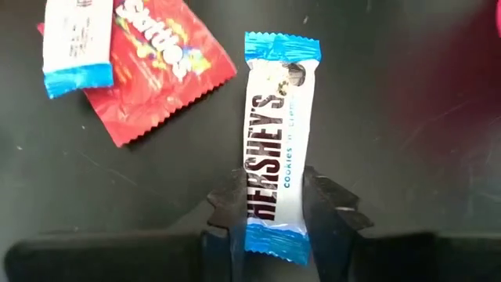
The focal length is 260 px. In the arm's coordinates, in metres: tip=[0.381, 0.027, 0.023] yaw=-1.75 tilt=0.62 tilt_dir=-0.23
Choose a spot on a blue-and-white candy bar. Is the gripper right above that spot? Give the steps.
Blue-and-white candy bar: at (279, 134)
Where the gripper would land: (274, 182)
Gap right in the image ≈ 0.002 m
Gap up in the image ≈ 0.020 m
Image right, in the arm's axes = (cos(yaw), sin(yaw)) = (cos(-1.75), sin(-1.75)) = (-0.178, -0.984)
Image up, in the arm's axes = (-sin(yaw), cos(yaw)) = (0.984, -0.178)
Move = gap right · image right + gap up · image up = 0.002 · (-0.178, -0.984) + 0.020 · (0.984, -0.178) = (0.019, -0.006) m
New position = tip + move = (0.381, 0.027) + (0.019, -0.006) = (0.400, 0.021) m
Distance to move = √(0.019² + (-0.006)²) = 0.01992 m
Lined up (within 0.02 m)? 0.01992 < 0.02, so yes
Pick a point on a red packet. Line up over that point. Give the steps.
Red packet: at (156, 63)
Where the gripper would land: (274, 182)
Gap right in the image ≈ -0.060 m
Gap up in the image ≈ 0.064 m
Image right, in the arm's axes = (cos(yaw), sin(yaw)) = (cos(-1.75), sin(-1.75)) = (-0.178, -0.984)
Image up, in the arm's axes = (-sin(yaw), cos(yaw)) = (0.984, -0.178)
Move = gap right · image right + gap up · image up = -0.060 · (-0.178, -0.984) + 0.064 · (0.984, -0.178) = (0.074, 0.048) m
New position = tip + move = (0.381, 0.027) + (0.074, 0.048) = (0.455, 0.075) m
Distance to move = √(0.074² + 0.048²) = 0.088 m
Already lined up (within 0.02 m)? 0.088 ≥ 0.02, so no
